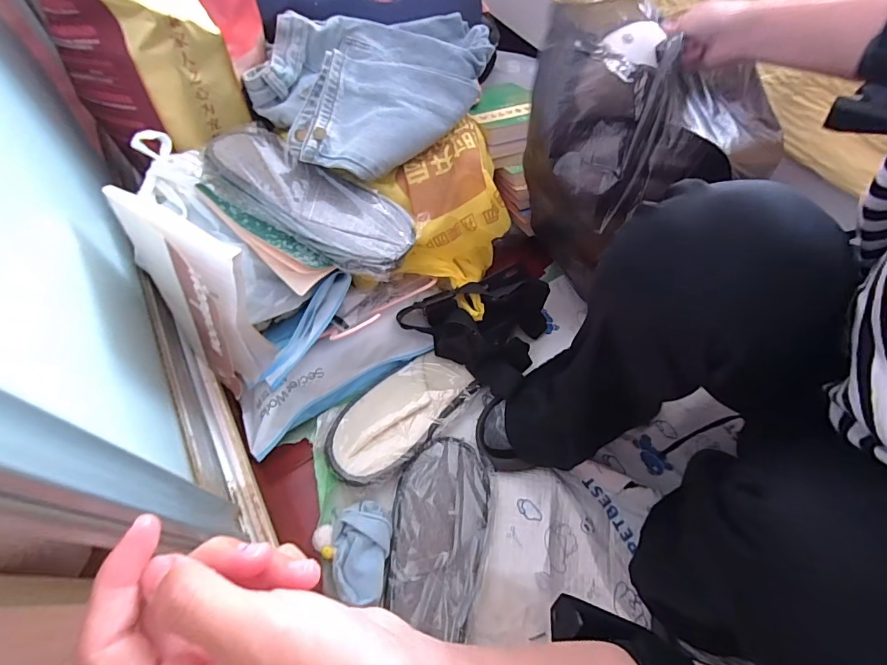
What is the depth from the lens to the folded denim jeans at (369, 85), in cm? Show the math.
Edge pixels: (243, 85), (480, 85)
Actual span across the line of sight ~ 31.8 cm
Span in the image = 480 - 243 = 237 px
Focal length ~ 440 px
Depth = focal length * actual span / span in the image = 440 * 31.8 / 237 = 59.0 cm
